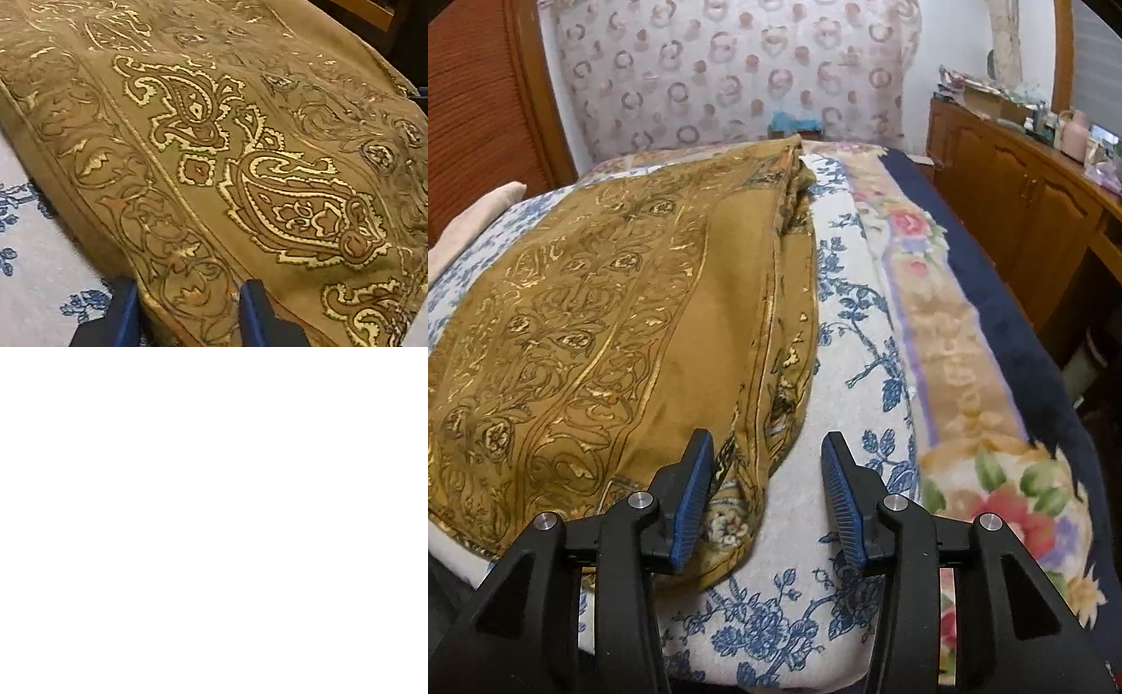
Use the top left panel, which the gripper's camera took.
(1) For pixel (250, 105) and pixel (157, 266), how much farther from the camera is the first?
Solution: Pixel (250, 105) is farther by 6.9 cm.
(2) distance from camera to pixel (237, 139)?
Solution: 17.7 cm, roughly.
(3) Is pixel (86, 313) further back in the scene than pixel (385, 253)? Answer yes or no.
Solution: No
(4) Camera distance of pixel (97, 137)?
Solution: It's about 15.7 cm away.
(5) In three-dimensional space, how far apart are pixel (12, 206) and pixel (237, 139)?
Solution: Estimated: 10.5 cm.
